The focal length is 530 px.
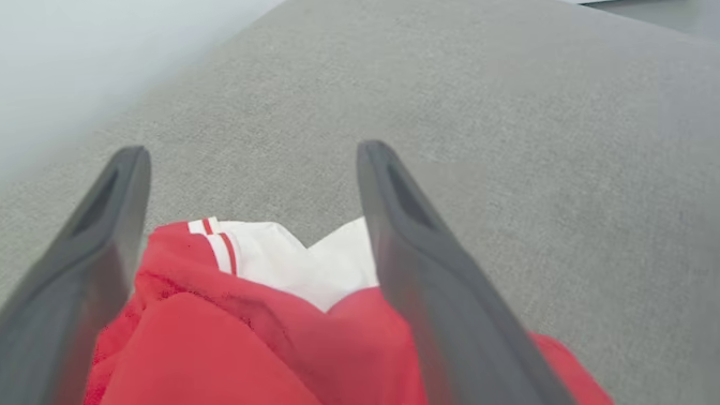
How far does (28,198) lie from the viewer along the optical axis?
1.133ft

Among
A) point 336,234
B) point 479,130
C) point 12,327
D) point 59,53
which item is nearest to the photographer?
point 12,327

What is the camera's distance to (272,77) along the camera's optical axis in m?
0.465

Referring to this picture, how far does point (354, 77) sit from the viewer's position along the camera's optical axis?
463 millimetres

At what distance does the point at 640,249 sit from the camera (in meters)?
0.340

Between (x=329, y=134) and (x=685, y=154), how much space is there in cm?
25.7

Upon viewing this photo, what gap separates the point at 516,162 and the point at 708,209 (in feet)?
0.393

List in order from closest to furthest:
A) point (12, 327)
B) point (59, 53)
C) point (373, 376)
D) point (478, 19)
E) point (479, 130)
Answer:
point (12, 327), point (373, 376), point (479, 130), point (59, 53), point (478, 19)

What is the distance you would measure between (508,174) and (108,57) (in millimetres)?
417

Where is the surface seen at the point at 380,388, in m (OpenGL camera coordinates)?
(0.008, -0.083, -0.254)

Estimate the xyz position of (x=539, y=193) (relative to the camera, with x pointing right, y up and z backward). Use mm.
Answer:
(115, 8, -365)

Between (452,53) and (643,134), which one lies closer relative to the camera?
(643,134)

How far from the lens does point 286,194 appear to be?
13.69 inches

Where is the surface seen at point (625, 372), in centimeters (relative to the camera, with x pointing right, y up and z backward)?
(12.6, -8.0, -28.5)

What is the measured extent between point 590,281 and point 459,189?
0.091m

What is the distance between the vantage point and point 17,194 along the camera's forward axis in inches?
13.74

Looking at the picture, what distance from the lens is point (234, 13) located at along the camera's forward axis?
628 mm

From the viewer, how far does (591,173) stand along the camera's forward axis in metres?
0.386

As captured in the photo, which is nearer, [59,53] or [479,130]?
[479,130]

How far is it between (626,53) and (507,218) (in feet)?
0.907

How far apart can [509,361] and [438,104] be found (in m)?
0.381

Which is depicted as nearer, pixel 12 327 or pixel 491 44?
pixel 12 327

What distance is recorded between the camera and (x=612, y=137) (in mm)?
418
